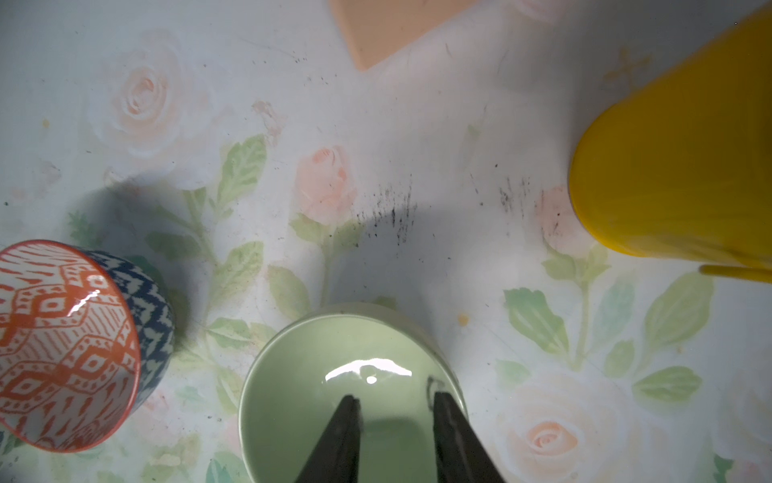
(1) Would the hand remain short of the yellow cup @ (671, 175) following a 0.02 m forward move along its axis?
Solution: Yes.
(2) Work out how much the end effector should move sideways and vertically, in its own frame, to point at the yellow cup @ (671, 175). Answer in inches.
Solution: Shift 4.1 in to the right and 2.6 in up.
